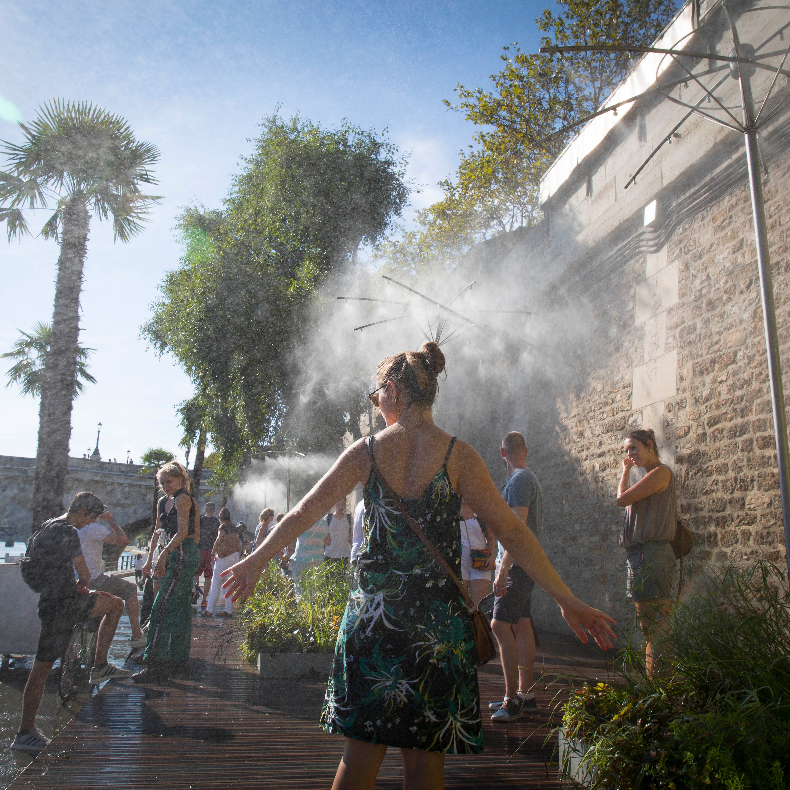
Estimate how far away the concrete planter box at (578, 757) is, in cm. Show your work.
Opposite edges: (565, 729), (579, 786)
Real size: about 21.8 cm
Size in the image = sqrt((579 - 565)^2 + (786 - 729)^2) = 59 px
Focal length: about 670 px
Distance = focal length * real size / size in the image = 670 * 21.8 / 59 = 247.6 cm
